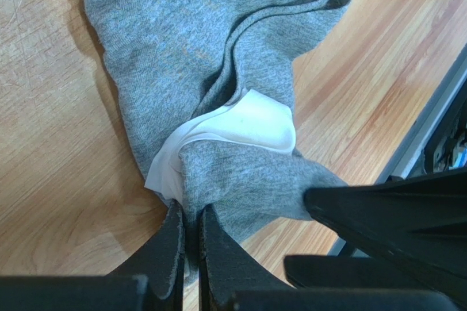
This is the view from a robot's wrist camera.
A caption banner slides in from one edge of the photo. From which edge, top or bottom, must it come to cover the underwear near (202, 54) before the smooth white waistband near (246, 123)?
Answer: top
Calling sorted(objects, key=lambda o: o.y) on pixel coordinates with y pointing down, which is first, the smooth white waistband near (246, 123) or the underwear near (202, 54)?
Answer: the underwear
